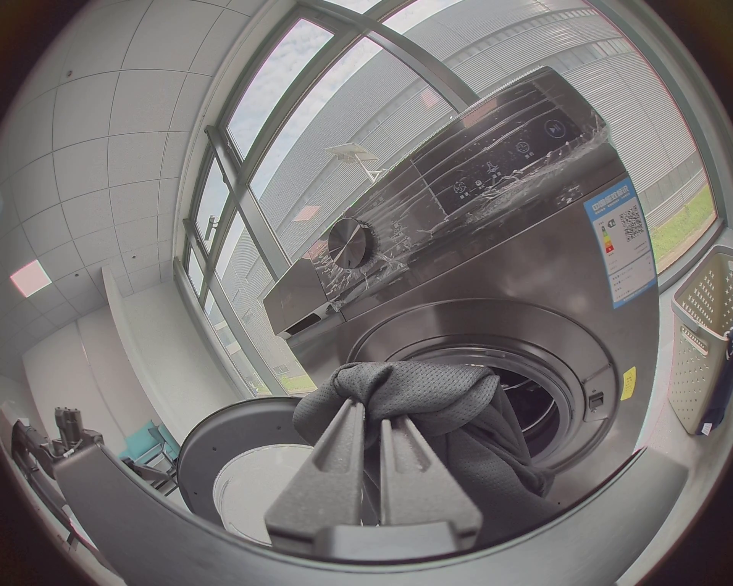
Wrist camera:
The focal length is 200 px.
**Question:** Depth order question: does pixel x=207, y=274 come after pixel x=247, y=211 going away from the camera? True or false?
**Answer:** true

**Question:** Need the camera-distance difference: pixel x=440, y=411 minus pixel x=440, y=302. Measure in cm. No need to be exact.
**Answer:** approximately -14 centimeters

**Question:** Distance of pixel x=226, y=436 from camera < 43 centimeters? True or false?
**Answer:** true

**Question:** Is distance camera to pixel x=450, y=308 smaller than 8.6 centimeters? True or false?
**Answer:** false

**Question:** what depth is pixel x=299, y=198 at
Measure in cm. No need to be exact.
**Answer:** approximately 120 centimeters

